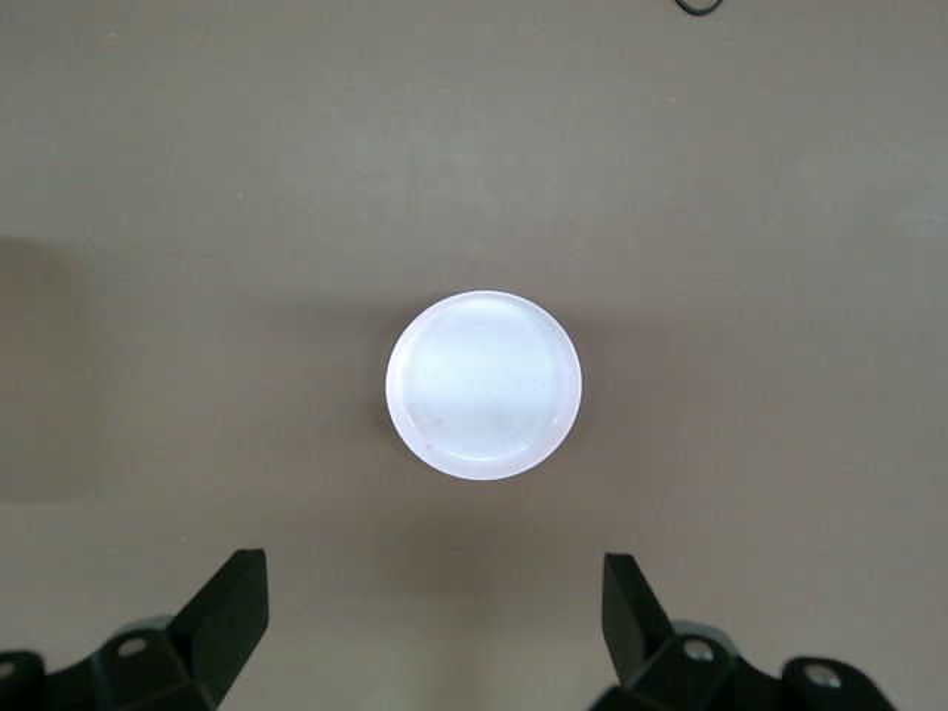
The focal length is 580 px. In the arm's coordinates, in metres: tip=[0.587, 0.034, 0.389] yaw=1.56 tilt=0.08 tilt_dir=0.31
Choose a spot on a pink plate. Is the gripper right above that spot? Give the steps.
Pink plate: pixel (483, 382)
Spot straight below the gripper: (452, 344)
Offset right in the image ≈ 0.029 m
Offset up in the image ≈ -0.039 m
Image right, in the arm's axes = (cos(yaw), sin(yaw)) = (cos(1.56), sin(1.56)) = (0.011, 1.000)
Image up, in the arm's axes = (-sin(yaw), cos(yaw)) = (-1.000, 0.011)
Move = offset right · image right + offset up · image up = 0.029 · (0.011, 1.000) + (-0.039) · (-1.000, 0.011) = (0.039, 0.029) m
Goal = tip + move = (0.587, 0.034) + (0.039, 0.029) = (0.626, 0.063) m
Length of the move = √(0.039² + 0.029²) = 0.049 m
Lined up (within 0.02 m)? 0.049 ≥ 0.02, so no
